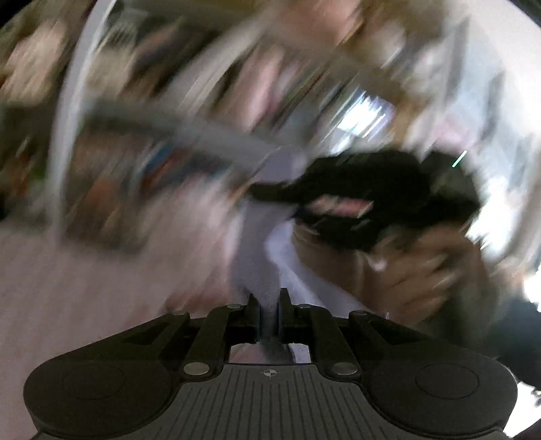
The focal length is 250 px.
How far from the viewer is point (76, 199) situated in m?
0.412

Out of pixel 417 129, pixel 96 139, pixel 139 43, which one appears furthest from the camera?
pixel 417 129

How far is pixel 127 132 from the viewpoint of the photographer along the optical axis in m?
0.519

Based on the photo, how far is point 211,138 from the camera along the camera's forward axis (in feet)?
1.579

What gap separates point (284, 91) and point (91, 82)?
1.420 ft

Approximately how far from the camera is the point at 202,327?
0.081 metres

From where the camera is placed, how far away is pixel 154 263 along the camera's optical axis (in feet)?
1.580

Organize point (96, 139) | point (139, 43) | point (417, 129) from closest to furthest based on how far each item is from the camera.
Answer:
point (139, 43)
point (96, 139)
point (417, 129)

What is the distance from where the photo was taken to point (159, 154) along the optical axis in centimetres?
53.4

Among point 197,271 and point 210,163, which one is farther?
point 210,163

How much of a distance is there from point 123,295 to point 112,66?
46.0 centimetres

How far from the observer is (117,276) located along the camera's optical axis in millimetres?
422

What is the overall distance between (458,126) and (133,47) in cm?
103.6

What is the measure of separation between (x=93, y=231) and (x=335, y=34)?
0.704 m

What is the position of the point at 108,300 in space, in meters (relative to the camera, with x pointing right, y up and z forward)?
(-0.280, -0.115, 0.357)

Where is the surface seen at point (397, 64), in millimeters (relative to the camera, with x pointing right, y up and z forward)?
(366, 492, 546)

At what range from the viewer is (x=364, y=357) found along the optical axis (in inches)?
2.61

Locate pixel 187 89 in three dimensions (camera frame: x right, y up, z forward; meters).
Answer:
(-0.165, 0.284, 0.420)

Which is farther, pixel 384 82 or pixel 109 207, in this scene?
pixel 384 82

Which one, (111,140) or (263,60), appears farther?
(111,140)

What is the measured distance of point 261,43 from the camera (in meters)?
0.433

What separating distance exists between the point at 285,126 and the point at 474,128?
81.2 centimetres

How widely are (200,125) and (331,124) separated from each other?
300 millimetres
